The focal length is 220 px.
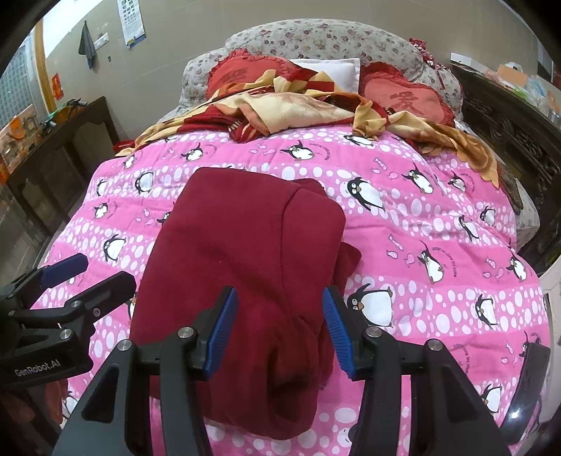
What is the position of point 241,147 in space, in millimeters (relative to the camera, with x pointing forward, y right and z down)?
(331, -66, -146)

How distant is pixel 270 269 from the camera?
16.9 centimetres

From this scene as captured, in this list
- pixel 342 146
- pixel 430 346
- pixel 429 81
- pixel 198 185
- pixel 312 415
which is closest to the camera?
pixel 430 346

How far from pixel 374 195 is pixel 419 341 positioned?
18.3cm

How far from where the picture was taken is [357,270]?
216mm

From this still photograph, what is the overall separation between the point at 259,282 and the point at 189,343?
0.100m

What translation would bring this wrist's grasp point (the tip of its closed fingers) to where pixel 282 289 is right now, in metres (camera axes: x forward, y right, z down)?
(0.031, 0.000, 0.004)

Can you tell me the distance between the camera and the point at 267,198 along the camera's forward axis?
0.684 ft

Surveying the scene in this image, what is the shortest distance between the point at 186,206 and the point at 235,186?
58 millimetres

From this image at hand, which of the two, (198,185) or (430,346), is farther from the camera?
(198,185)

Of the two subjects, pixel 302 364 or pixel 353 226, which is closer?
pixel 302 364

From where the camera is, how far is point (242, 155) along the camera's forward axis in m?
0.314

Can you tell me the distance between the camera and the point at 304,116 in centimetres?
34.2

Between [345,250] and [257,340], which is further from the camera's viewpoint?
[345,250]

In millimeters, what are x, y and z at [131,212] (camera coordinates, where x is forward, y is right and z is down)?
(318, -269, -43)

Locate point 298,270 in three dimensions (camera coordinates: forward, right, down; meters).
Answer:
(0.165, 0.013, 0.027)

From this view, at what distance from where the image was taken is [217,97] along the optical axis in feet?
1.596

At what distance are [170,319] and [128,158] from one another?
43.2cm

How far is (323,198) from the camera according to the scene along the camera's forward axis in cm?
20.7

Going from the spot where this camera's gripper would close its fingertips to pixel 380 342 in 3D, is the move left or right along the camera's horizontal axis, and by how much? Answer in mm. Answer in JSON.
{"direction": "right", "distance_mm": 35}

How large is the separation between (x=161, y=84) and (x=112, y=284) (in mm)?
1536

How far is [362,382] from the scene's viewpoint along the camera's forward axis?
15.4 cm

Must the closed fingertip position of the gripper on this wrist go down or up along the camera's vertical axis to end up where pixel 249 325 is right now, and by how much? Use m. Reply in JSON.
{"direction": "down", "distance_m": 0.028}

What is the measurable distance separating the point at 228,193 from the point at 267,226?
0.209 ft

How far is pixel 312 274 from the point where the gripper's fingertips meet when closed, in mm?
41

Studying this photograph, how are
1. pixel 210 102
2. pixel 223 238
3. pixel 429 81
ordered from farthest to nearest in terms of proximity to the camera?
pixel 429 81, pixel 210 102, pixel 223 238

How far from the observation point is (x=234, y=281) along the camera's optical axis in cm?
17.1
